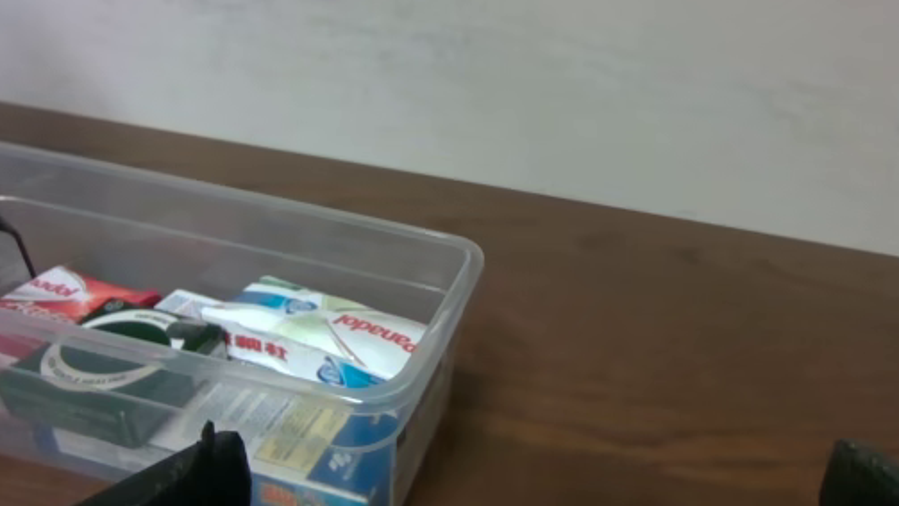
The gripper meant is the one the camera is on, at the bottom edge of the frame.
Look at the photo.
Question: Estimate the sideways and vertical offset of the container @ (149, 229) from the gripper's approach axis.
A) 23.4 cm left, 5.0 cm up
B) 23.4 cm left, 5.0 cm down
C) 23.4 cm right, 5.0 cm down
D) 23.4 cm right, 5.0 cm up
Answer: B

